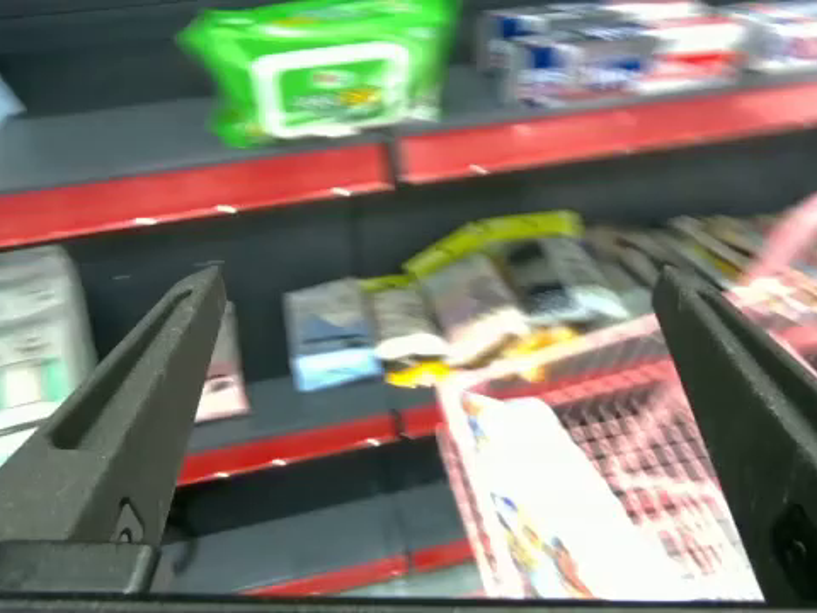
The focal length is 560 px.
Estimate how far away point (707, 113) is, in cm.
55.5
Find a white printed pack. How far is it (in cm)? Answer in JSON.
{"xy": [533, 501], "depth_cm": 47.8}
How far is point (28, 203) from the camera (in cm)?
45.3
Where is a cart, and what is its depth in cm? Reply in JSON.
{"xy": [634, 424], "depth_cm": 74.2}
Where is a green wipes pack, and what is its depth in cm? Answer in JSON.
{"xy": [319, 63], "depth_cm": 43.8}
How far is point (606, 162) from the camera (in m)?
0.947
